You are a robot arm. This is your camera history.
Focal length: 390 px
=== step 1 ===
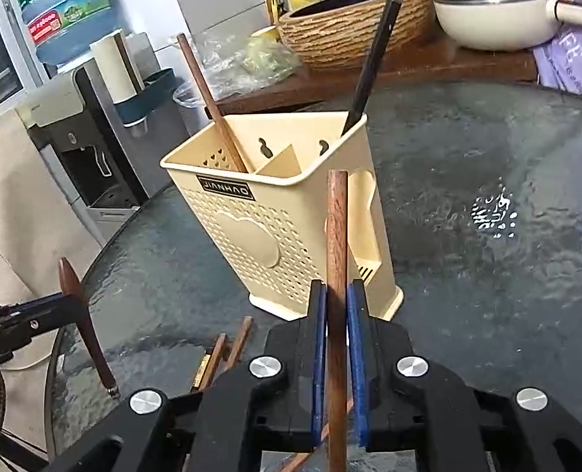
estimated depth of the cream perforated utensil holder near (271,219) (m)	0.220
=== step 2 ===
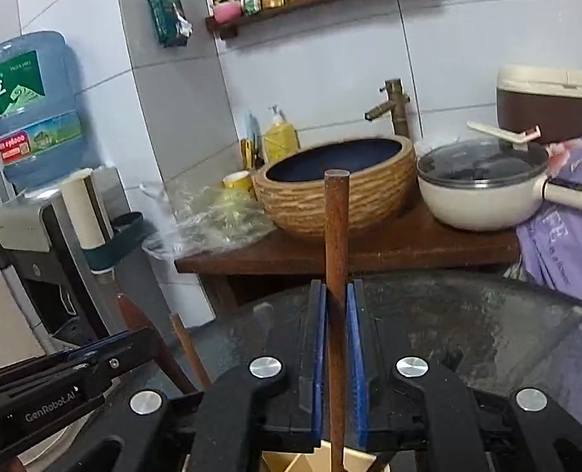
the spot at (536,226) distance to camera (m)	0.638
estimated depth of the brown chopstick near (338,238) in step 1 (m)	0.135
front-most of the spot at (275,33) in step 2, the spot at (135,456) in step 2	spot at (135,456) in step 2
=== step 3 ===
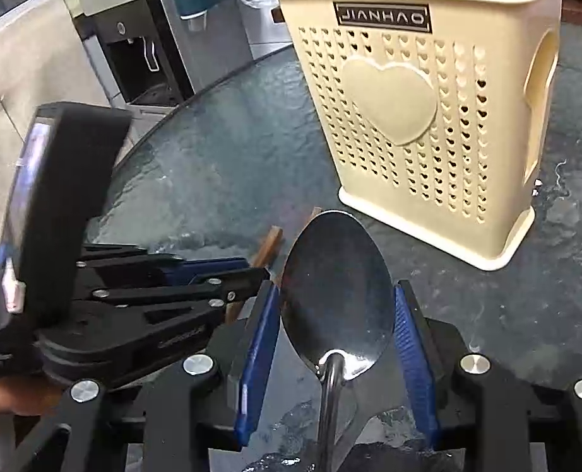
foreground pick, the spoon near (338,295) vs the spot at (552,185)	spoon near (338,295)
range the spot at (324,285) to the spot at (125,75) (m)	1.111
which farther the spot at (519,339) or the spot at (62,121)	spot at (519,339)
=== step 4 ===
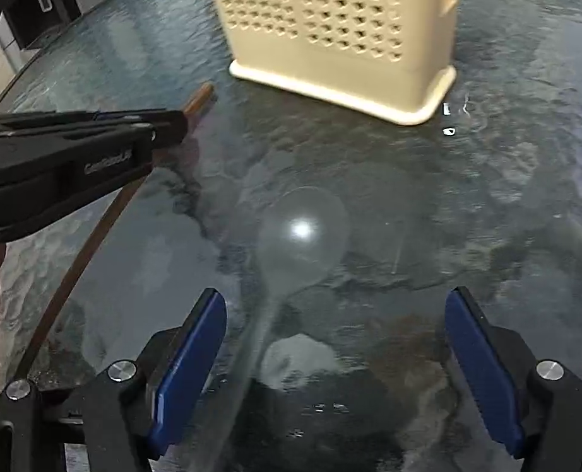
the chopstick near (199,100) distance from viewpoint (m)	0.225
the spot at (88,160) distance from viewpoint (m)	0.106
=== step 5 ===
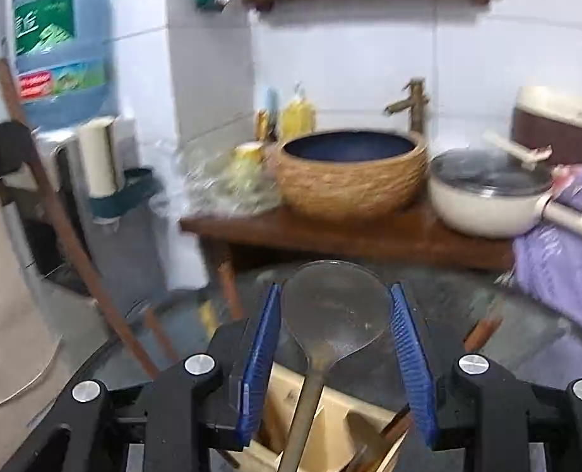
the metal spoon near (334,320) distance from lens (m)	0.130
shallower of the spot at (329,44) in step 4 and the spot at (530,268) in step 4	spot at (530,268) in step 4
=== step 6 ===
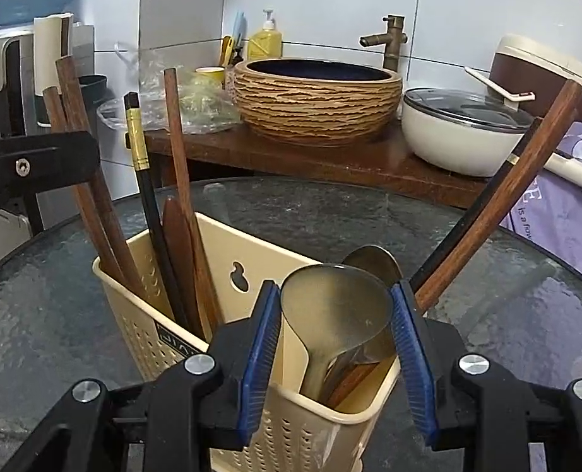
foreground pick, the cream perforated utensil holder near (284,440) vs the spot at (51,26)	cream perforated utensil holder near (284,440)
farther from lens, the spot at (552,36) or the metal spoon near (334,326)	spot at (552,36)
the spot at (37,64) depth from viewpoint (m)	0.628
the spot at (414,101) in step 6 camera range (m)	0.676
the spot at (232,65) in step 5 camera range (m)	1.105
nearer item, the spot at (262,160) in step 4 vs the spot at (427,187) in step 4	spot at (427,187) in step 4
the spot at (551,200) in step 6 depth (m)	0.587
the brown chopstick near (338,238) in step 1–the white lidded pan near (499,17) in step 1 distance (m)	0.662
